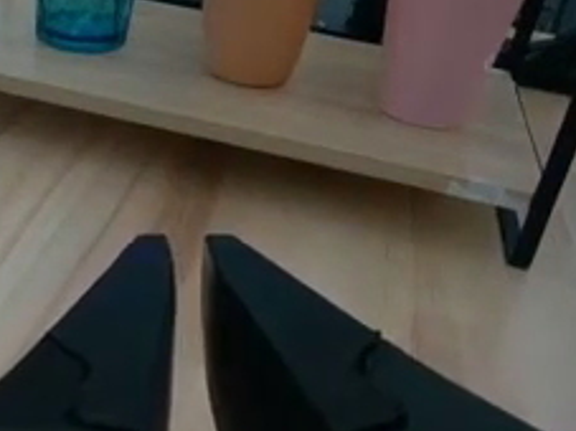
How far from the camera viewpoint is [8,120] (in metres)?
0.507

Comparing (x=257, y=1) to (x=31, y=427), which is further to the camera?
(x=257, y=1)

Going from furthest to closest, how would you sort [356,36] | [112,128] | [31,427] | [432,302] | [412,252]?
1. [356,36]
2. [112,128]
3. [412,252]
4. [432,302]
5. [31,427]

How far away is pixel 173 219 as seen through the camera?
1.479 ft

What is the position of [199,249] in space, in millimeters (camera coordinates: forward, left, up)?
(429, 47, -17)

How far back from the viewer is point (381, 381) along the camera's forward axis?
7.1cm

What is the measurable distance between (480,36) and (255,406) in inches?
16.97

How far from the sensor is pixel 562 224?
54.2 cm

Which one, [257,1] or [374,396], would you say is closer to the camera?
[374,396]

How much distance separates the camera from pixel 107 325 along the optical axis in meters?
0.077

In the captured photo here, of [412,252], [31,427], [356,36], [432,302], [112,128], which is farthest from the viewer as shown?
[356,36]

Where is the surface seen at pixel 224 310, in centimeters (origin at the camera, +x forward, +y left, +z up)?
(9.6, 0.8, -1.1)

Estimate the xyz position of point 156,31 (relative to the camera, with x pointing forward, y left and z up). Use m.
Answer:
(0.579, 0.095, 0.133)

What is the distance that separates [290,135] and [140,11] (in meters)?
0.211

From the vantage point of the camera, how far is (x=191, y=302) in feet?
1.283

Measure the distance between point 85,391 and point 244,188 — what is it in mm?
432

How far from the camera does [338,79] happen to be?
56.3 centimetres

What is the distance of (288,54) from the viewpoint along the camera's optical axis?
51.8 centimetres

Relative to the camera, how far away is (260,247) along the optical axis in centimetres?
44.4

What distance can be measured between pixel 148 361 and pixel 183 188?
41.4cm

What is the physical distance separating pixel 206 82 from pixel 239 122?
0.188 ft

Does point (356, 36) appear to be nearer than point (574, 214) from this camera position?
No

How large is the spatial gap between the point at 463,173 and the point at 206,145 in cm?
15.9
